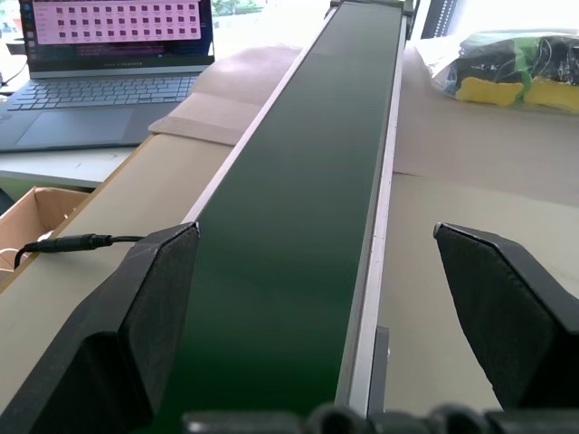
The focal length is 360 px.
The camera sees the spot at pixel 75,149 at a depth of 431 mm.
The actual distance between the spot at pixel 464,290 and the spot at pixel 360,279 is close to 59 mm.
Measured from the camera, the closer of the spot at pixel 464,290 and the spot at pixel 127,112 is the spot at pixel 464,290.
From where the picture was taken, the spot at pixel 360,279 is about 145 mm away.
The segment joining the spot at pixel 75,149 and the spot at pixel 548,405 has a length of 493 mm.
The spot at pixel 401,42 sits 374 mm from the camera.
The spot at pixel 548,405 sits 64 mm from the camera.
